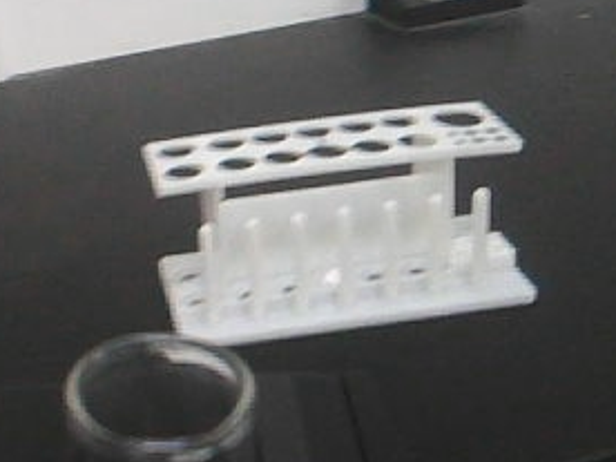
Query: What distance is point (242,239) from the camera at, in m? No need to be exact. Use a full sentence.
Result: The distance from the camera to point (242,239) is 0.66 metres.
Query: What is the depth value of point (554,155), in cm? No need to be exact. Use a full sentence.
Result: Point (554,155) lies at roughly 88 centimetres from the camera.
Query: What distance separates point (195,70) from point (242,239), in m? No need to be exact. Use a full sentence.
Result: Point (195,70) and point (242,239) are 0.47 metres apart.
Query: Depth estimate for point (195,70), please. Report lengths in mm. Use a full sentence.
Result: Point (195,70) appears at a camera distance of 1101 millimetres.
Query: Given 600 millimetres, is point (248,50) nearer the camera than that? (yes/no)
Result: no
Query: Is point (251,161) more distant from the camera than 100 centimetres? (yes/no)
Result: no
